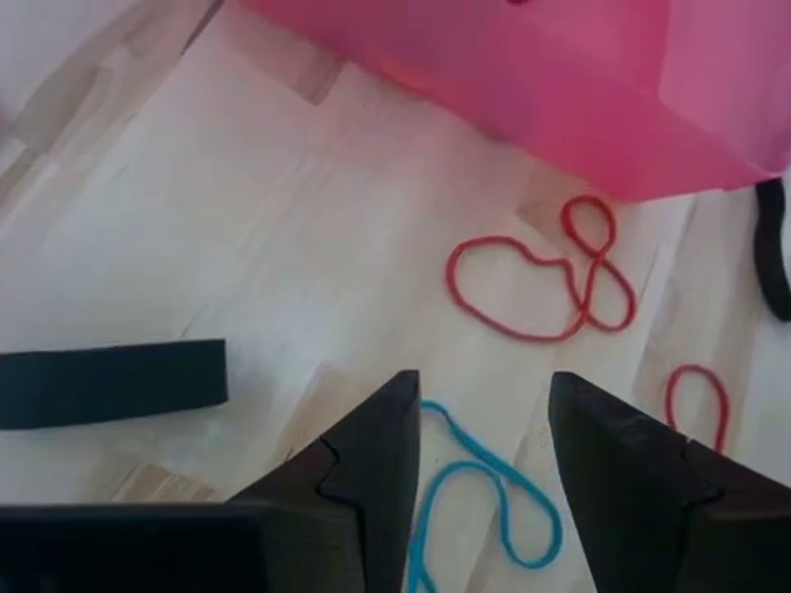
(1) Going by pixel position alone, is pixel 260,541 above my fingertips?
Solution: no
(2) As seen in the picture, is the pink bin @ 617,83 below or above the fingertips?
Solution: above
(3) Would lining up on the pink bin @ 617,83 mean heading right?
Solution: yes
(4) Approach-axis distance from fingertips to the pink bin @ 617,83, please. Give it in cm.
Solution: about 8.7 centimeters
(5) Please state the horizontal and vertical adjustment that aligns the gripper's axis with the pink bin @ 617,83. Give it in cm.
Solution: 4.6 centimeters to the right, 6.3 centimeters up
